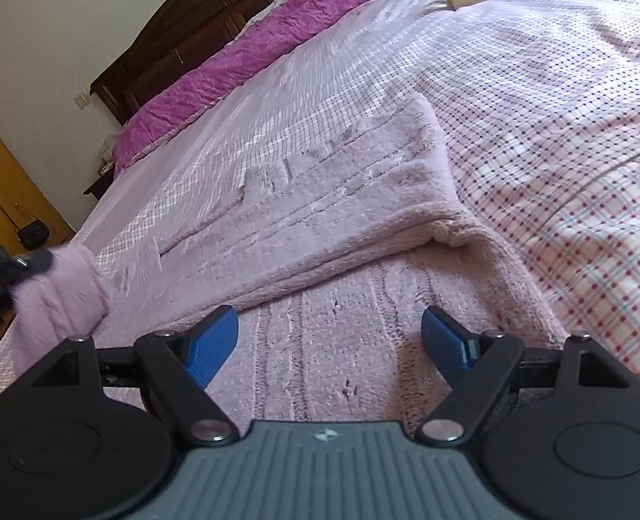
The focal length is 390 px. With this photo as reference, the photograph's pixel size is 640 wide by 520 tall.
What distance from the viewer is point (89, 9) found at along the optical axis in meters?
1.694

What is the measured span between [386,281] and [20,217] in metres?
2.845

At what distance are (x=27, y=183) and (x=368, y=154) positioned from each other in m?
2.953

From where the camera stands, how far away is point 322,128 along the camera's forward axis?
1.434ft

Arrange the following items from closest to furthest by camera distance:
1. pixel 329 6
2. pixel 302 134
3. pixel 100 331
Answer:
pixel 100 331 < pixel 302 134 < pixel 329 6

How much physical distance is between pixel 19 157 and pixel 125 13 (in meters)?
1.355

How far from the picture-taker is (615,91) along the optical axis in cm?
18.6

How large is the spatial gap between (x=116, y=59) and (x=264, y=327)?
236.3 centimetres

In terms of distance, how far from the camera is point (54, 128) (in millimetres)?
2110

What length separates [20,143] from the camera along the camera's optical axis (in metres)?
2.131

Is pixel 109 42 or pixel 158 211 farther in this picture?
pixel 109 42

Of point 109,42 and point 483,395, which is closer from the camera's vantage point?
point 483,395

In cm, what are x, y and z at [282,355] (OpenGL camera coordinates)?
(-2.0, -5.1, -20.4)

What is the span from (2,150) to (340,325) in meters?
3.076

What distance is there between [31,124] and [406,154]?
2.867 metres

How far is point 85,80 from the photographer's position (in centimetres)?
195.8

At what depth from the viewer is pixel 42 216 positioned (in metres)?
2.305

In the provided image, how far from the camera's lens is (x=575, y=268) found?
0.430 ft

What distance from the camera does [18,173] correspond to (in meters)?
2.186

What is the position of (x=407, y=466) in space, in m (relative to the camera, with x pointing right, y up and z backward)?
(0.013, -0.032, -0.053)

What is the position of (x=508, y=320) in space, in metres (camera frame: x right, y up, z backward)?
(0.073, -0.025, -0.140)

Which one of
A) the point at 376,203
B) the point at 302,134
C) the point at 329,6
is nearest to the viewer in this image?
the point at 376,203

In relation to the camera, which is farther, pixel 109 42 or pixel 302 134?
pixel 109 42
